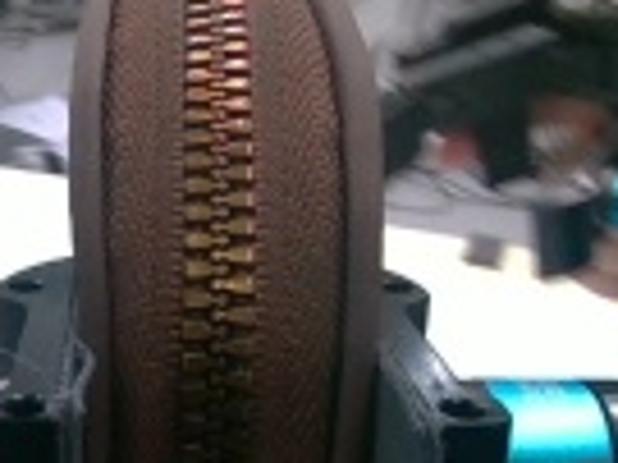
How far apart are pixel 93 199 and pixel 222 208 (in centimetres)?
1.1

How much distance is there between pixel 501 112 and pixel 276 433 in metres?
0.25

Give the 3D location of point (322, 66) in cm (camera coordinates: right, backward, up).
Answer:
(0.1, -9.0, 1.4)

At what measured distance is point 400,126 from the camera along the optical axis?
32.4 centimetres

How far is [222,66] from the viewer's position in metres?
0.09

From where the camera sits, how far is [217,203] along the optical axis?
84 mm

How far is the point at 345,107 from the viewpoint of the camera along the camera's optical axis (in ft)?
0.29

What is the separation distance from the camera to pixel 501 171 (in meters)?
0.33

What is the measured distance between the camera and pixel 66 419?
0.08m

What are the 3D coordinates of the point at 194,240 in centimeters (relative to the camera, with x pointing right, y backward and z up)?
(-1.0, -8.3, -0.1)

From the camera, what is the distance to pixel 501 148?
0.33 m

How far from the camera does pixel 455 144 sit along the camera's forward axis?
1.102ft

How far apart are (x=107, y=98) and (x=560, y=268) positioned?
0.638ft

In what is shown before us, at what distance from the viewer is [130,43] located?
0.09 m

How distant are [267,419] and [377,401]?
0.01m

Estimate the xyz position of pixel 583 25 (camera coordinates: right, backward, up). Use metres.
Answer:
(0.078, -0.321, 0.060)
